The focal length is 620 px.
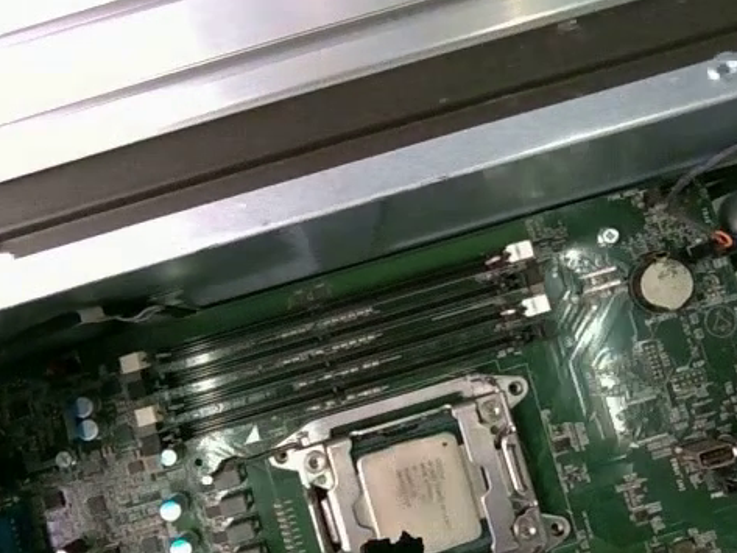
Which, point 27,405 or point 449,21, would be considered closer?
point 27,405

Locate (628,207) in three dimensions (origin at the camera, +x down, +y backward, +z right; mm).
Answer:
(-27, -247, 102)

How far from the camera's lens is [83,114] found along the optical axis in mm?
264

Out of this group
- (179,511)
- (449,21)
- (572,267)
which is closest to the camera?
(179,511)

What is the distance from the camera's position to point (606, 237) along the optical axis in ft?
0.80

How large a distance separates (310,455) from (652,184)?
0.546 ft

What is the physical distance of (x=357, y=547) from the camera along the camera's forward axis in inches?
8.81

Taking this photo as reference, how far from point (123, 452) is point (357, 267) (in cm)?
11.6

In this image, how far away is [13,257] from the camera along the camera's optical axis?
9.2 cm

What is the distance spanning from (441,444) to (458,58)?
164 mm

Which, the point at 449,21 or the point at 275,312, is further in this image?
the point at 449,21

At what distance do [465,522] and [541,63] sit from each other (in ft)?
0.59

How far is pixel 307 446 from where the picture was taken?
23.1 centimetres

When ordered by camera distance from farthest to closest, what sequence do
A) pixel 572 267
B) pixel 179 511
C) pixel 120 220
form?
pixel 572 267
pixel 179 511
pixel 120 220

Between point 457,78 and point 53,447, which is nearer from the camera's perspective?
point 457,78

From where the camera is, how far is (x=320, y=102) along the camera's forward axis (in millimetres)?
94

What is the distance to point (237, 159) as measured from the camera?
93 millimetres

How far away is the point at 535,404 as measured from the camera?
23.9cm

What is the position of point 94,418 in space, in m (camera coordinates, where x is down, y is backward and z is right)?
(0.055, -0.232, -0.106)

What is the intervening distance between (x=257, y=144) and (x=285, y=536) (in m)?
0.18

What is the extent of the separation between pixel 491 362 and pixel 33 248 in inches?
7.13

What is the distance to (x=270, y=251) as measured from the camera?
185mm

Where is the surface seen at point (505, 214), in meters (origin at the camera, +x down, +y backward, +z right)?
(-0.023, -0.233, 0.051)
